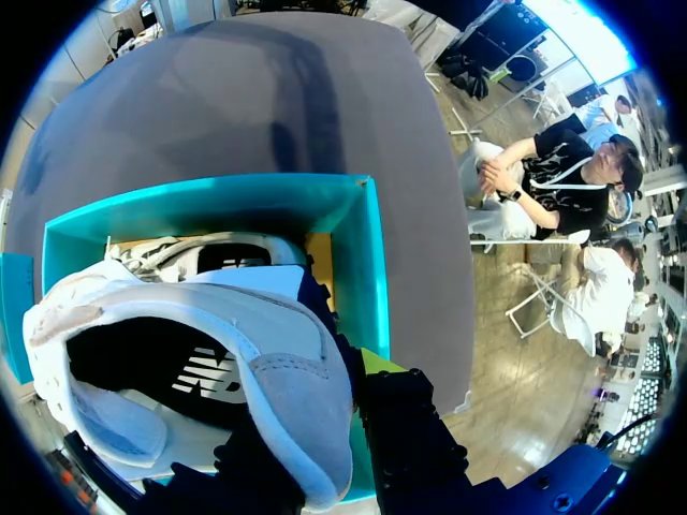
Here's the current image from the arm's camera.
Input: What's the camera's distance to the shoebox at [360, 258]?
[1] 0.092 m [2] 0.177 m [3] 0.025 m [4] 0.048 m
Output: 2
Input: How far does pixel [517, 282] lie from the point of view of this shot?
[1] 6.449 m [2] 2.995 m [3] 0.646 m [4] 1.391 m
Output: 4
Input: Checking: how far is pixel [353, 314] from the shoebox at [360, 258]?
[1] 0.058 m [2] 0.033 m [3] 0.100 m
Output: 1
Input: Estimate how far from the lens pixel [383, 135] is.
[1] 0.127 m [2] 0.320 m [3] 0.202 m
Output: 2
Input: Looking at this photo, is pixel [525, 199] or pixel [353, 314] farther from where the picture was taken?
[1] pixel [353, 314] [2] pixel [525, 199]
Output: 2
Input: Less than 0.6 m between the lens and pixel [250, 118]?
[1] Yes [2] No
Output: 1
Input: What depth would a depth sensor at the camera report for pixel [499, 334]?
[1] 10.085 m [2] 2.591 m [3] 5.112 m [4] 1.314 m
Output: 4
